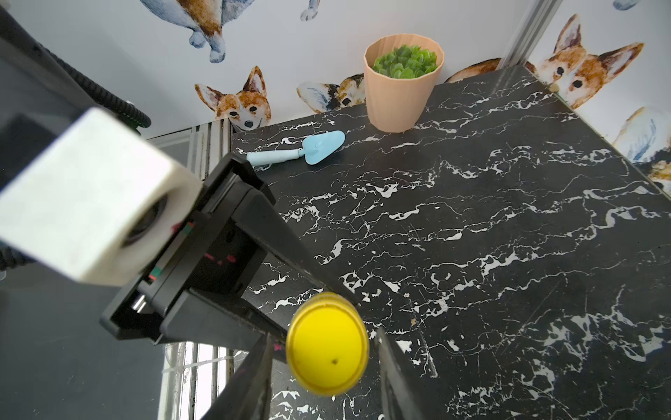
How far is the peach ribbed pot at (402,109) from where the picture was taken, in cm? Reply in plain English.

The distance from the camera to the peach ribbed pot at (402,109) is 42.3 cm.

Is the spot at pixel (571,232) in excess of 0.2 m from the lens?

yes

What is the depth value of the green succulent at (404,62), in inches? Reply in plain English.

In this image, the depth of the green succulent at (404,62) is roughly 15.5 in.

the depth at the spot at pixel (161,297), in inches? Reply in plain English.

The estimated depth of the spot at pixel (161,297) from the camera is 4.3 in.

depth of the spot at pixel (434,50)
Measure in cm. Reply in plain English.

The camera sees the spot at pixel (434,50) at a depth of 40.9 cm.

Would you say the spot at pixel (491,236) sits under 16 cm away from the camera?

no

